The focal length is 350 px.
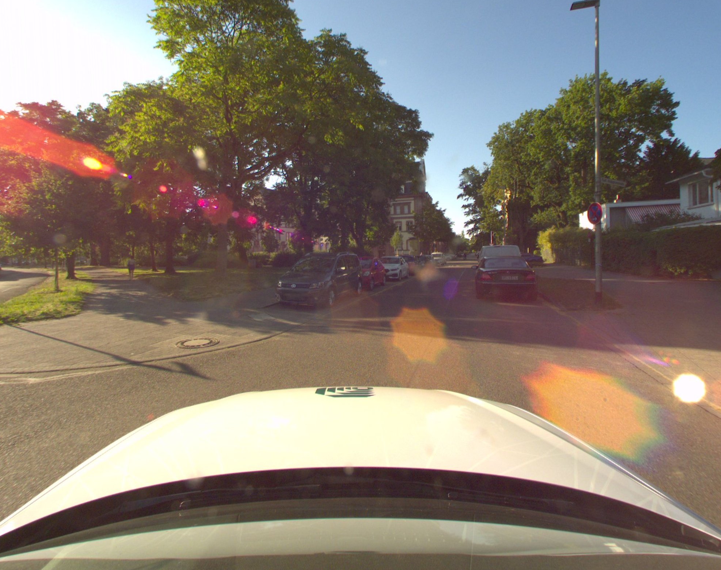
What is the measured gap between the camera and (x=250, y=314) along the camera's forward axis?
9305 mm

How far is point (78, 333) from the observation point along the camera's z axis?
24.7 ft

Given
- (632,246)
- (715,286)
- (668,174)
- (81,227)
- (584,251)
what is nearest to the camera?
(715,286)

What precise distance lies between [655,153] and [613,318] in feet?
168

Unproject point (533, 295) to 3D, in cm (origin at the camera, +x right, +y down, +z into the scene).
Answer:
(537, 27, 1155)

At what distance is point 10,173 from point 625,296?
3803 centimetres

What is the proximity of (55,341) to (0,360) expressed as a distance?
121 cm

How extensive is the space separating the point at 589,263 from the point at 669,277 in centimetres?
1198

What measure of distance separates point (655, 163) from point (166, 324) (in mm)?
59022

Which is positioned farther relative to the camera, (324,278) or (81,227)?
(81,227)

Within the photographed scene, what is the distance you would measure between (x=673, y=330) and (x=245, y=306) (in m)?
9.88

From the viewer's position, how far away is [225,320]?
8.64 meters

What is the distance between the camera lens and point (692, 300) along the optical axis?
10.8 metres

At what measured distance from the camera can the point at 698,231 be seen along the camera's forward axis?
53.5 feet

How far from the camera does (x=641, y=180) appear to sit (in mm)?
43230

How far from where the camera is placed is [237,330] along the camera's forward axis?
7.71 metres

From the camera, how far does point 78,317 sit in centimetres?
958

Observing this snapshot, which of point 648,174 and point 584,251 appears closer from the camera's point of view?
point 584,251

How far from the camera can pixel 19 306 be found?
1087 centimetres

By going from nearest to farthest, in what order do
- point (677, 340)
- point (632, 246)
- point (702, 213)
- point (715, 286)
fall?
point (677, 340) → point (715, 286) → point (632, 246) → point (702, 213)

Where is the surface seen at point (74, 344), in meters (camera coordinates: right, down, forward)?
(-5.60, 1.13, 6.66)

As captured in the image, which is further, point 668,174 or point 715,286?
point 668,174

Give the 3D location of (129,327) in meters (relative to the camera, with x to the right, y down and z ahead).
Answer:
(-5.41, 0.96, 8.01)
